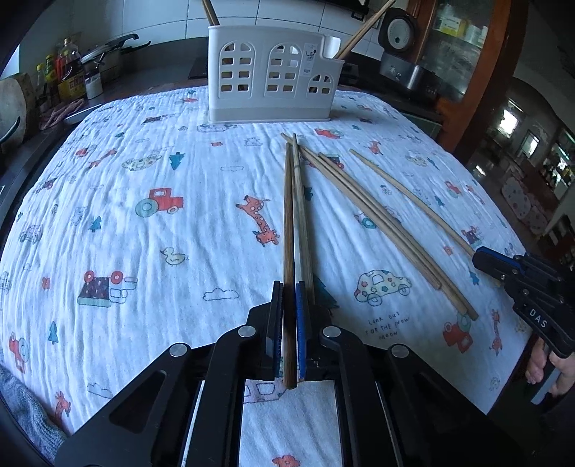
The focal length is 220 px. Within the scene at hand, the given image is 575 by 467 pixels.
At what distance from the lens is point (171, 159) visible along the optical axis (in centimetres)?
20.7

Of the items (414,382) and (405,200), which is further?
(405,200)

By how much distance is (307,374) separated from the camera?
0.067m

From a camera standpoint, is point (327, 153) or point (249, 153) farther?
point (327, 153)

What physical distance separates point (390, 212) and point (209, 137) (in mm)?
224

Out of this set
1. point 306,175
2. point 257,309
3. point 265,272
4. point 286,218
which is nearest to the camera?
point 257,309

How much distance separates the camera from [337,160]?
0.245 meters

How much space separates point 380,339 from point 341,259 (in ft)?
0.215

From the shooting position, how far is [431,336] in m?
0.128

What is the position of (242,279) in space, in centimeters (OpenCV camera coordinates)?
(-3.1, 3.1, 14.0)

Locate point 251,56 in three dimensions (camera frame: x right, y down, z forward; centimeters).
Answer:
(-4.8, -21.8, 20.9)

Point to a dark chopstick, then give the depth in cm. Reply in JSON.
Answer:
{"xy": [288, 223], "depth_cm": 17.0}

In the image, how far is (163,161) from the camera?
20.3 centimetres

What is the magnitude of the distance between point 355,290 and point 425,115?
1.037m

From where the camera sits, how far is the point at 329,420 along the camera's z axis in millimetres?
91

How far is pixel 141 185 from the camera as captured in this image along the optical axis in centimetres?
17.8

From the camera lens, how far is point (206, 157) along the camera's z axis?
0.215 meters

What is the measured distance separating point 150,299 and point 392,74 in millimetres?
1187
